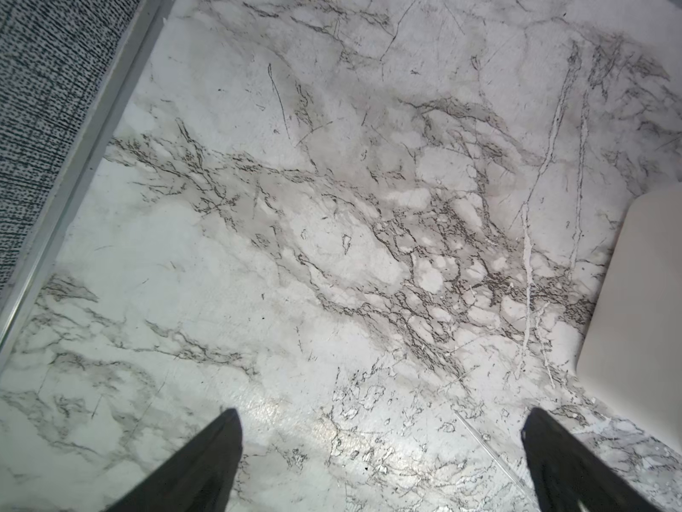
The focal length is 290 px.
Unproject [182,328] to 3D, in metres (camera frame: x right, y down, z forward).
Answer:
(-0.132, 0.058, 0.265)

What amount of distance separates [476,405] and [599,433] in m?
0.13

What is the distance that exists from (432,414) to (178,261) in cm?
25.9

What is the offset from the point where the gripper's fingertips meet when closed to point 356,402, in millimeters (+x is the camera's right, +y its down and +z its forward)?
(4, 72, 166)

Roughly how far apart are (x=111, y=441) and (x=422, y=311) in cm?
28.5

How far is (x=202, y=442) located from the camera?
0.267 feet

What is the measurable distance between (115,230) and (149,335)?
86 millimetres

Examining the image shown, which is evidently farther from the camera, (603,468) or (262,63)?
(262,63)

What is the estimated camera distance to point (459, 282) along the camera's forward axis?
25.4cm

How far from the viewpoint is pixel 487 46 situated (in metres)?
0.25

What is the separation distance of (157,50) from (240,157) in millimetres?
104

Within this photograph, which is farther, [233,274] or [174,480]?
[233,274]

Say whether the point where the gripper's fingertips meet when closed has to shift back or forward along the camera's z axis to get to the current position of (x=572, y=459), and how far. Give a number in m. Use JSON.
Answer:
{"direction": "back", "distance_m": 0.030}

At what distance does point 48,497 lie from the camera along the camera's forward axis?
10.62 inches

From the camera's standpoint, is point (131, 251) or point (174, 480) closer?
point (174, 480)

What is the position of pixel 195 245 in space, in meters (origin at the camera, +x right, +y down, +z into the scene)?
(-0.121, -0.008, 0.265)

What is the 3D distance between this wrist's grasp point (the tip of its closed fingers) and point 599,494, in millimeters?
58

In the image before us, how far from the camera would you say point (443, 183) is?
0.835ft

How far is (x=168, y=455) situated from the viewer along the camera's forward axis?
265 mm

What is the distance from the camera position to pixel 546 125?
25.0cm

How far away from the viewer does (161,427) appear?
0.872 ft

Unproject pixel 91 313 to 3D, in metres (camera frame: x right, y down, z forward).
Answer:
(-0.204, 0.045, 0.269)

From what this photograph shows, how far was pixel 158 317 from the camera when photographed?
0.27 meters

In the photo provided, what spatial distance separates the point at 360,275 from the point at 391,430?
0.14 meters

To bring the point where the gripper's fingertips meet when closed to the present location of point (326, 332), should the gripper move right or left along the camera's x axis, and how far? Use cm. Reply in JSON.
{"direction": "left", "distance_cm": 2.3}
